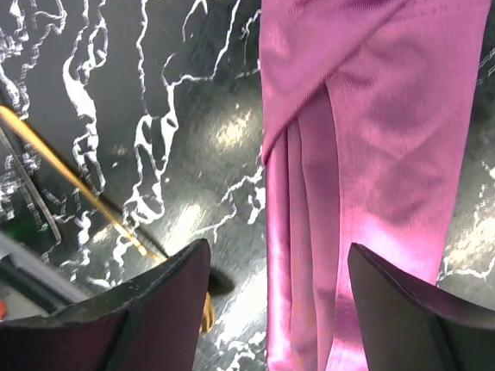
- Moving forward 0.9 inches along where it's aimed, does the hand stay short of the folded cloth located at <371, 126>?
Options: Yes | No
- Yes
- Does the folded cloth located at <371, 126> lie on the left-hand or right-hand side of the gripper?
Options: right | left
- right
